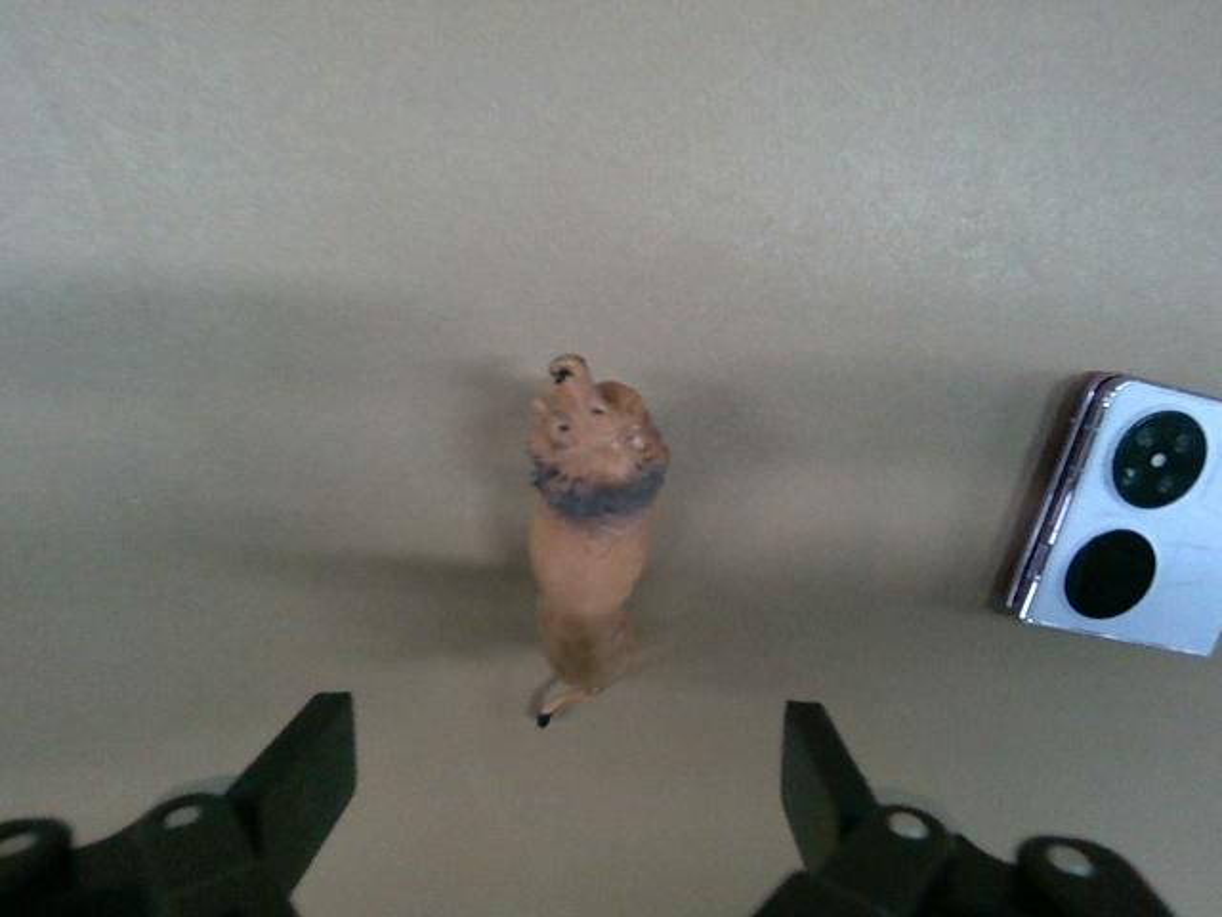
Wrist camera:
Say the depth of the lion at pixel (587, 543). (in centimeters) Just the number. 18.3
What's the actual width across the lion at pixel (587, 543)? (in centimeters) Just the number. 3.0
